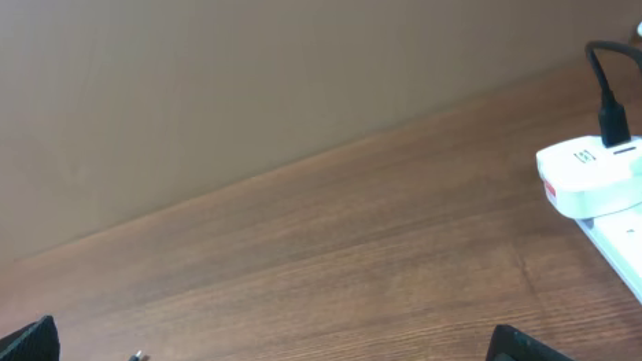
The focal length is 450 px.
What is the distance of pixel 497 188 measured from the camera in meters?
0.42

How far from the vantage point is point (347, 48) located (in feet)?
1.86

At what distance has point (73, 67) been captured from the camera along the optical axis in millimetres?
572

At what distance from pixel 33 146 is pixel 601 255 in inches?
27.76

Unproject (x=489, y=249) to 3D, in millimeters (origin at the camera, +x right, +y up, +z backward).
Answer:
(128, -53, -358)

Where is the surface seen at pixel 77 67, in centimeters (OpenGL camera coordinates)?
(-33.2, 15.4, -57.2)

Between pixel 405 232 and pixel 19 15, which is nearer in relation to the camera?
pixel 405 232

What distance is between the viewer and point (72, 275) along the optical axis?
604 millimetres

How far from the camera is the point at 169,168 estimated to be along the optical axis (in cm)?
64.9

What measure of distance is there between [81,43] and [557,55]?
604mm

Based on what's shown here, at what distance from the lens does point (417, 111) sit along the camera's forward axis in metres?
0.61

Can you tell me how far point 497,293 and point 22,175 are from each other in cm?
68.7

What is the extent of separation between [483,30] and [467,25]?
0.02 meters

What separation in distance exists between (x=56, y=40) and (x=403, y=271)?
524 mm

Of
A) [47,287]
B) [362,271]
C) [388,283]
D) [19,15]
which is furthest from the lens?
[47,287]

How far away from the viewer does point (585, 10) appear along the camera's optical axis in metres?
0.55

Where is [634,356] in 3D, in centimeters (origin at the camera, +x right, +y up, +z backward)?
(16.5, -9.3, -25.3)

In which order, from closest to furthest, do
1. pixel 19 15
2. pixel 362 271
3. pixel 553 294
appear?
1. pixel 553 294
2. pixel 362 271
3. pixel 19 15

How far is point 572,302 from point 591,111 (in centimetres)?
25.1

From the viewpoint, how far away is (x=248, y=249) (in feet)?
1.60

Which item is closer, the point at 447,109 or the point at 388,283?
the point at 388,283

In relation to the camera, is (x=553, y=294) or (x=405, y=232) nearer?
(x=553, y=294)

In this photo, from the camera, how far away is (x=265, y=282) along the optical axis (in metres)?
0.42
